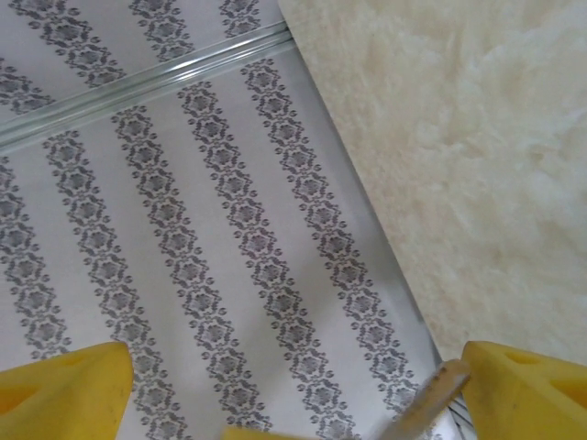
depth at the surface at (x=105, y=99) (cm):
67.6
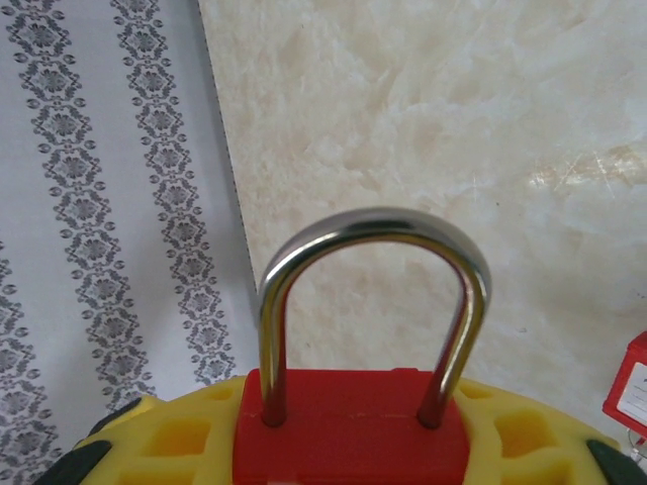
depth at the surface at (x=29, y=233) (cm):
53.3
